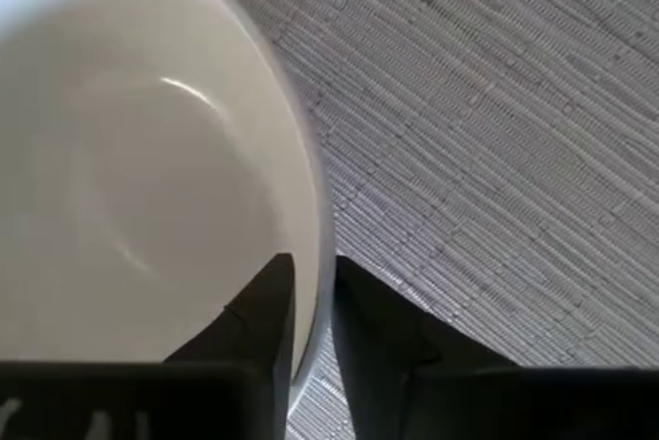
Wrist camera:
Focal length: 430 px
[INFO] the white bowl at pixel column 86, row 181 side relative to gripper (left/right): Left.
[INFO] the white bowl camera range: 15.9 cm.
